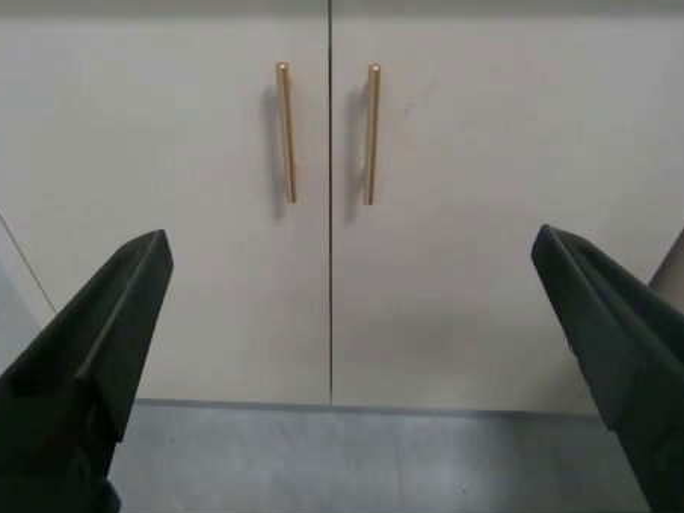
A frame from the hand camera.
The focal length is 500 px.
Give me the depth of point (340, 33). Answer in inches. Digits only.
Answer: 17.6
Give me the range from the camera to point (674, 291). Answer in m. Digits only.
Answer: 0.655
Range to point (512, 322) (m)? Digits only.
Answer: 0.731
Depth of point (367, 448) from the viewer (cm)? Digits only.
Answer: 95.9
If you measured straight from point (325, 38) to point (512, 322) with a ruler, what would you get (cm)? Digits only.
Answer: 48.3
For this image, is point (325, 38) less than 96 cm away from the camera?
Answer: Yes
